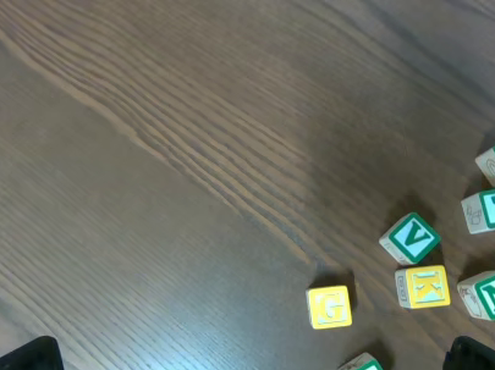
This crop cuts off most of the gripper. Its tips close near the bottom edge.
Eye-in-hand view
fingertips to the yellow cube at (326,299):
0.22 m.
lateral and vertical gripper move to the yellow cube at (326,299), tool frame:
0.06 m to the right, then 0.12 m down.
